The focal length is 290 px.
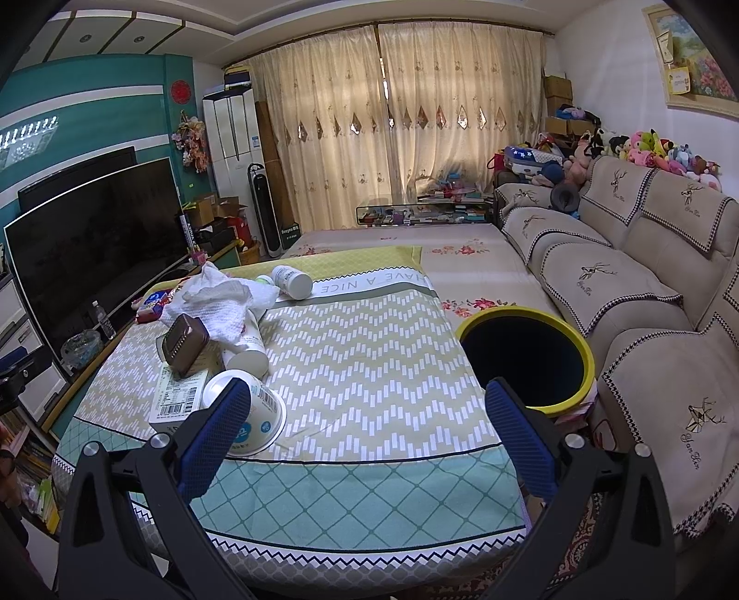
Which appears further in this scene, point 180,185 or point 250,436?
point 180,185

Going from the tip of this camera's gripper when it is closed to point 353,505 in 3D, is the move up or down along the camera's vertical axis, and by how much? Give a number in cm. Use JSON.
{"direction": "down", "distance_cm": 12.7}

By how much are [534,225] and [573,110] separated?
1.35 meters

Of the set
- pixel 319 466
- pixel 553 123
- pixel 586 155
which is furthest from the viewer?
pixel 553 123

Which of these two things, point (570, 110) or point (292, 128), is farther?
point (292, 128)

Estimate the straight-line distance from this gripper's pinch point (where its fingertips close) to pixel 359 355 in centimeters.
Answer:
21.7

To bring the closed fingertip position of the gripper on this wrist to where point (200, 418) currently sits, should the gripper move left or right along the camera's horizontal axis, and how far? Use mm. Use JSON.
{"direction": "left", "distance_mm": 55}

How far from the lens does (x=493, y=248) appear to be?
1.88 meters

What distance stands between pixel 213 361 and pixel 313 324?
155mm

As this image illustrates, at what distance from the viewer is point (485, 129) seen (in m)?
2.24

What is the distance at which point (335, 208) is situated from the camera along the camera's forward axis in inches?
115.12

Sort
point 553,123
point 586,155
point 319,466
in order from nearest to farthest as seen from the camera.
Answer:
point 319,466, point 586,155, point 553,123

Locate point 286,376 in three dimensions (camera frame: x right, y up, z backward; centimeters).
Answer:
(-9.6, -8.9, -32.2)

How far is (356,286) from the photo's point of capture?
48.3cm

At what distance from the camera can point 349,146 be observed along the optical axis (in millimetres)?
2598

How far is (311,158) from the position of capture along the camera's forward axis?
8.729 feet

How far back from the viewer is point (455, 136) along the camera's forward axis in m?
2.36

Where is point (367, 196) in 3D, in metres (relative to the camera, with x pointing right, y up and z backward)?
(0.005, 1.113, -2.863)

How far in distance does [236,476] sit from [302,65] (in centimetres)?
324.9

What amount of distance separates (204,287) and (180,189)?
2.38m

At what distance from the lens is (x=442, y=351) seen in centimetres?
33.1

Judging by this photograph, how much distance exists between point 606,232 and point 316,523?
2.00 metres

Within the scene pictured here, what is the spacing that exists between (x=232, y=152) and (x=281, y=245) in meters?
1.08

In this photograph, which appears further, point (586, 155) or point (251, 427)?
point (586, 155)

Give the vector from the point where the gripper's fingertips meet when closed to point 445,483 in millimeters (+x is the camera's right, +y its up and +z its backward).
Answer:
(64, -112, -63)

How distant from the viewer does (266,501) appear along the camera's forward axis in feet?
0.62

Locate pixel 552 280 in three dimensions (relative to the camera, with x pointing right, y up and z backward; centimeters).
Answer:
(88.5, 10.2, -114.5)
